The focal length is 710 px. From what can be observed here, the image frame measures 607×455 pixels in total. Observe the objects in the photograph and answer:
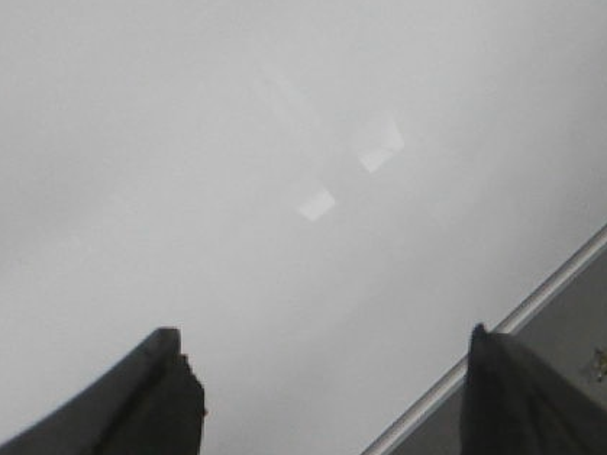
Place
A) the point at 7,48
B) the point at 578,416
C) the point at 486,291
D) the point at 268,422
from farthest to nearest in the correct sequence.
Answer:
the point at 486,291
the point at 268,422
the point at 7,48
the point at 578,416

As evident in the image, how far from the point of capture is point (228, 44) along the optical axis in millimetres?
299

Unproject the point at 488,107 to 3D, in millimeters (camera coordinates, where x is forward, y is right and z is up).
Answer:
(378, 100, 64)

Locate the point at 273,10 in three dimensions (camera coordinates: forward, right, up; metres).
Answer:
(0.302, -0.013, 0.092)

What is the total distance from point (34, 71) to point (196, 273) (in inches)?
4.52

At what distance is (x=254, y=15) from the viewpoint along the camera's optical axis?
0.980ft

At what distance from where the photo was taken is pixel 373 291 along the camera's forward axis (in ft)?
1.285

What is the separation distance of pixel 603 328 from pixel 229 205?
0.946 meters

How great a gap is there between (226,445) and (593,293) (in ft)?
2.960

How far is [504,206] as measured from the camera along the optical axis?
0.414 metres

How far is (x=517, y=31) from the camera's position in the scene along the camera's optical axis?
36.7 centimetres

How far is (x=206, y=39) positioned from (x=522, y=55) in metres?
0.177

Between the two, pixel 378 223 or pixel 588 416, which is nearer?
pixel 588 416

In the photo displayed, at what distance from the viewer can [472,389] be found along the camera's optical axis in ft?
0.371

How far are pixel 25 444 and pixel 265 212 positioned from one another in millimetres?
259

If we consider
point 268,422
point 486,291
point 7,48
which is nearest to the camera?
point 7,48

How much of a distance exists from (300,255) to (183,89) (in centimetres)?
10.7

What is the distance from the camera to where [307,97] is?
32.6 centimetres

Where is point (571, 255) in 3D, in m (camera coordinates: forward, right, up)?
(0.462, 0.176, -0.019)

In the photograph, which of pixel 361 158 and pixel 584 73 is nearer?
pixel 361 158

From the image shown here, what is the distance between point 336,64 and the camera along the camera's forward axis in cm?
32.6

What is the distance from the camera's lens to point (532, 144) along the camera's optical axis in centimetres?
40.5

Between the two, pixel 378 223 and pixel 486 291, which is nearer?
pixel 378 223
